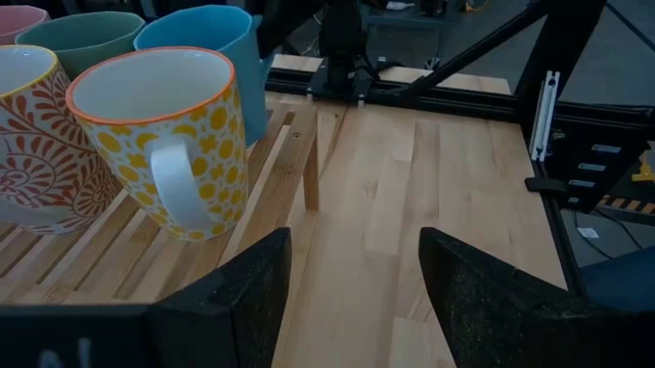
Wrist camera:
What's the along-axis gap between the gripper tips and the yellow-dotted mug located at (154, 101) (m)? 0.109
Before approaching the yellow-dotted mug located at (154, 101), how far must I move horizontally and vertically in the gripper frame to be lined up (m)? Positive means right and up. -0.118, 0.036
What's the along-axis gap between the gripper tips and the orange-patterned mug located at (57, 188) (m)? 0.093
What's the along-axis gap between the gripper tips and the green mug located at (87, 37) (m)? 0.207
